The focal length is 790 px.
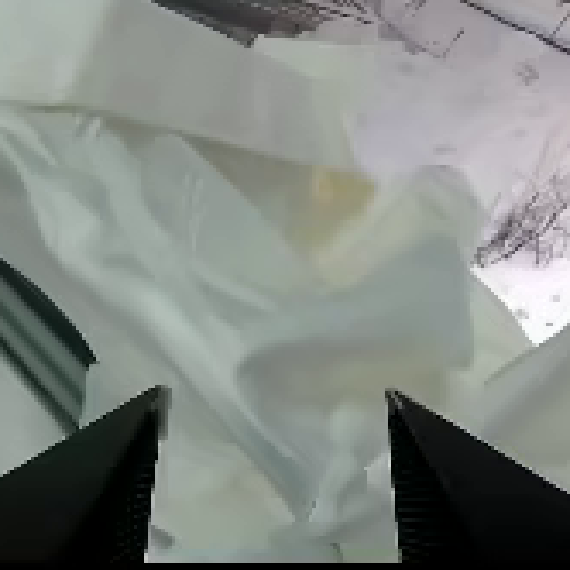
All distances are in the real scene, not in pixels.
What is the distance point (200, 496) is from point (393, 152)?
256mm

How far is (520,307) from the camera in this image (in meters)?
0.448

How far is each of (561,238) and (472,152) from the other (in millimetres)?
84

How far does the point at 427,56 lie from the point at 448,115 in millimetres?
53

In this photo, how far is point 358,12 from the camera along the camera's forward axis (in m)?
0.590

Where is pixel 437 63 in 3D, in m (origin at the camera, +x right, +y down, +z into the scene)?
(0.103, -0.149, 0.540)

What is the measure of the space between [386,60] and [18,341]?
1.193 feet

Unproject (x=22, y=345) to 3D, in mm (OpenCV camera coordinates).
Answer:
(-215, 49, 639)

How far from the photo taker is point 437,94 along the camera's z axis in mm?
530

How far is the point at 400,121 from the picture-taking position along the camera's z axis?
0.534 m

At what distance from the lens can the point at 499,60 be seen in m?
0.519

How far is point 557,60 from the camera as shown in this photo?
499 mm

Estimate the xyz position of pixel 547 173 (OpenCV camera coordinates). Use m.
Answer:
(0.155, -0.066, 0.473)

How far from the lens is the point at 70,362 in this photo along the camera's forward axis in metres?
0.606

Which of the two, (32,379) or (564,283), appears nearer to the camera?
(564,283)

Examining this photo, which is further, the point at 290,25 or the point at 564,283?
the point at 290,25

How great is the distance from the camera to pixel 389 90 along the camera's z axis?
54.8 cm

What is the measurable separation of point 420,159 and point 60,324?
0.312 m

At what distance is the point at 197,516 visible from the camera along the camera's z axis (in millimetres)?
491

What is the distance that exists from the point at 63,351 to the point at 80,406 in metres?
0.054
